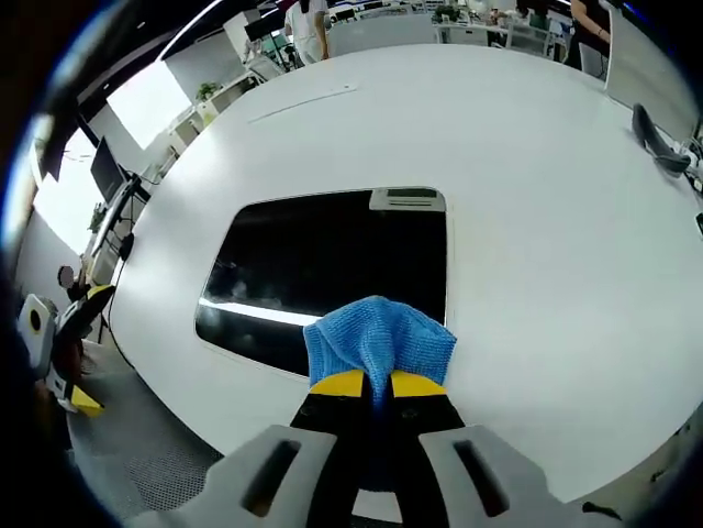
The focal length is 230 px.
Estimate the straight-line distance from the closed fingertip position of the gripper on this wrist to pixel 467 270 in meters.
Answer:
0.081

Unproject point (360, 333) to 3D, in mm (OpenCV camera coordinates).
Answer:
(-1, 30, 102)

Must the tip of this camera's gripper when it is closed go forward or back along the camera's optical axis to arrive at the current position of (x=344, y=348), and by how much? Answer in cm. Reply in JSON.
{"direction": "back", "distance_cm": 2.8}

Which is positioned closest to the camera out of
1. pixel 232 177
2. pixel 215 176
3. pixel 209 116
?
pixel 232 177

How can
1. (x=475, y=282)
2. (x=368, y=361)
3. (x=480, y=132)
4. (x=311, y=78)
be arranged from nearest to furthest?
(x=368, y=361), (x=475, y=282), (x=480, y=132), (x=311, y=78)

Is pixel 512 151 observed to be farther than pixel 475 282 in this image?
Yes

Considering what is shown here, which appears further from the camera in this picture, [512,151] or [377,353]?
[512,151]

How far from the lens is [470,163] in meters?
0.190

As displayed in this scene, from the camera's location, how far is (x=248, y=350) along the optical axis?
6.13 inches

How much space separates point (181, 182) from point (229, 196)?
1.037 ft

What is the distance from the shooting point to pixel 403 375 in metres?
0.096

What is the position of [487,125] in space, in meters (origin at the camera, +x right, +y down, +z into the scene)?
(0.152, -0.175, 0.215)

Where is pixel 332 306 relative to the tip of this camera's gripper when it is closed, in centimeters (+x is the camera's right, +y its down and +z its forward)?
(-3.2, -2.9, 2.6)

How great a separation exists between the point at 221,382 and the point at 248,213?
178mm

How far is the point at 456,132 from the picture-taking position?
218mm

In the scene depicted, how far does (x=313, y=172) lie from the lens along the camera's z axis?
0.788 ft

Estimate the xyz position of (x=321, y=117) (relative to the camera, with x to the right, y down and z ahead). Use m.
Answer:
(-0.069, -0.249, 0.320)

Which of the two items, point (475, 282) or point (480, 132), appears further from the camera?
point (480, 132)

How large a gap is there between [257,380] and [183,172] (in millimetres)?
619

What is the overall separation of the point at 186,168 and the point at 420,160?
62.8 centimetres

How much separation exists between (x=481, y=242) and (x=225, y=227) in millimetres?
270

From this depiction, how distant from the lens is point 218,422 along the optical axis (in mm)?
136

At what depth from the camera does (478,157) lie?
0.628 feet

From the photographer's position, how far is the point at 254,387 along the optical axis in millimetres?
145

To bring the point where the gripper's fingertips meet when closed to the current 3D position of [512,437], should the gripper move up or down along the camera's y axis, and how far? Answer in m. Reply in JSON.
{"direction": "down", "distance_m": 0.048}

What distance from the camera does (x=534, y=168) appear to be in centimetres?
17.0

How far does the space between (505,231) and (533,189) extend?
65 millimetres
